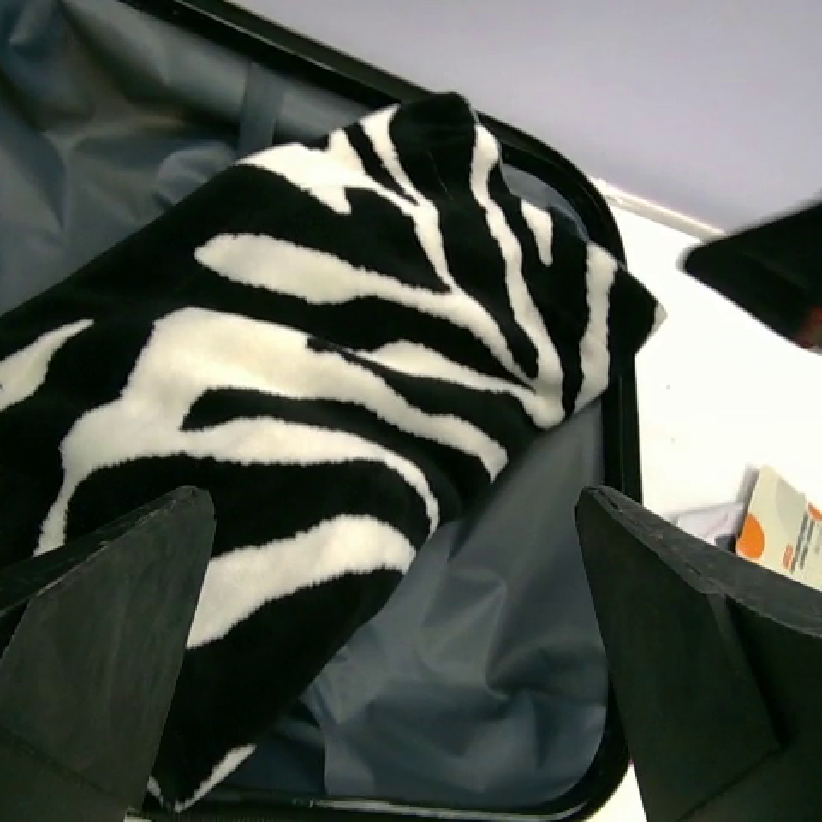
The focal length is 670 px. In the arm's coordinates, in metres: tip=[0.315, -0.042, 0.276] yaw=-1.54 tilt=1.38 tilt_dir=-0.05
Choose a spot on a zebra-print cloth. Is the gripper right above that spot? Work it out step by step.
Zebra-print cloth: at (334, 341)
Going straight down, the gripper lands at: (269, 613)
Error right in the picture ≈ 0.025 m
Error up in the picture ≈ 0.151 m
Picture right, in the arm's axes = (cos(yaw), sin(yaw)) = (cos(-1.54), sin(-1.54)) = (0.031, -1.000)
Picture up, in the arm's axes = (-sin(yaw), cos(yaw)) = (1.000, 0.031)
Move = error right * picture right + error up * picture up = 0.025 * (0.031, -1.000) + 0.151 * (1.000, 0.031) = (0.152, -0.020) m
Target = tip + move = (0.315, -0.042) + (0.152, -0.020) = (0.467, -0.062) m
Length of the move = sqrt(0.152^2 + (-0.020)^2) = 0.153 m
Lined up (within 0.02 m)? 0.153 >= 0.02, so no
